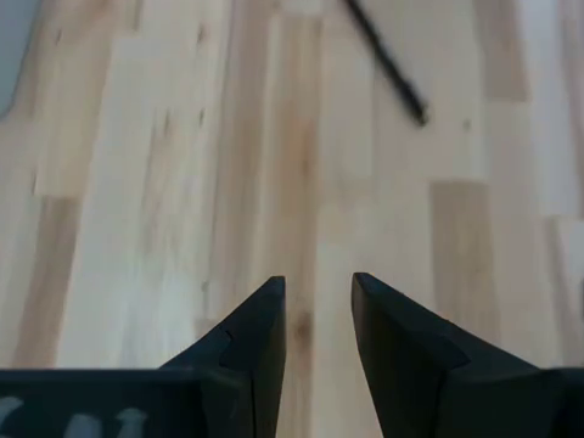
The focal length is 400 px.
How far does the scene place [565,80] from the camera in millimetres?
341

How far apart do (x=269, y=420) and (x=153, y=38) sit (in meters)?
0.34

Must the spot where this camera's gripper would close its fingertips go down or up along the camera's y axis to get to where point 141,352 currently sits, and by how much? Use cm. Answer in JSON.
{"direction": "down", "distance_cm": 7.0}

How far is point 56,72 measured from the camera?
1.031 ft

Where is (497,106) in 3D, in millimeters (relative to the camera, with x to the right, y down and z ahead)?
(170, -93, 331)

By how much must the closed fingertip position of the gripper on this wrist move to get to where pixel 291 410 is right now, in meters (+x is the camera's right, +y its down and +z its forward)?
(-0.008, 0.108, 0.151)

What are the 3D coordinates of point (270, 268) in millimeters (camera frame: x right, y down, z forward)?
(-16, 36, 284)

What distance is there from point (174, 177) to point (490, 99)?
26.6cm

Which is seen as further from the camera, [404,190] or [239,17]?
[239,17]

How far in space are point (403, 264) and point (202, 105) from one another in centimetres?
19.9

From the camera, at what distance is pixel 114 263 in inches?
10.95

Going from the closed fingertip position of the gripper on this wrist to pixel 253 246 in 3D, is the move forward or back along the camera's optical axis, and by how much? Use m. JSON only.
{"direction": "forward", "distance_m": 0.178}

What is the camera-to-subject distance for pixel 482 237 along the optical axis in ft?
0.99

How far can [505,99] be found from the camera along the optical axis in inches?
13.11

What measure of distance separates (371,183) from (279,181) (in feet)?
0.23

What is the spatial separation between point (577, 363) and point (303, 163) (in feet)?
0.80

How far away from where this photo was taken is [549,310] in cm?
28.9

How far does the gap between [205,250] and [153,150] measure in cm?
8.9

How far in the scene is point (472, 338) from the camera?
6.9 centimetres

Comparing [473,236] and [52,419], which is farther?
[473,236]

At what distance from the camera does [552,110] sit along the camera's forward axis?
0.33m

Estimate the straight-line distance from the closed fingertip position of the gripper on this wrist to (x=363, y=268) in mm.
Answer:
185

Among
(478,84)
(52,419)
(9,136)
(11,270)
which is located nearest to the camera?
(52,419)

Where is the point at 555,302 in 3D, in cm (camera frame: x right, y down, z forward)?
(19.3, 6.1, 29.1)

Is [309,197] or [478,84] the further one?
[478,84]

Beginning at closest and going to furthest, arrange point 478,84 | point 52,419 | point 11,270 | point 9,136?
point 52,419, point 11,270, point 9,136, point 478,84

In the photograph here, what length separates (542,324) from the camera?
28.7cm
